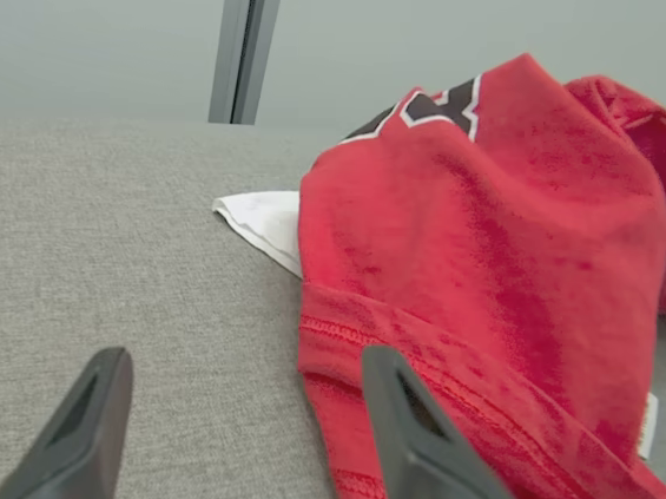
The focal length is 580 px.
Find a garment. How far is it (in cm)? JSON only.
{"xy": [482, 217], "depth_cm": 18.8}
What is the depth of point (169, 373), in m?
0.202
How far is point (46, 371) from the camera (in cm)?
19.2
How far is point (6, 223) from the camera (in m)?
0.253
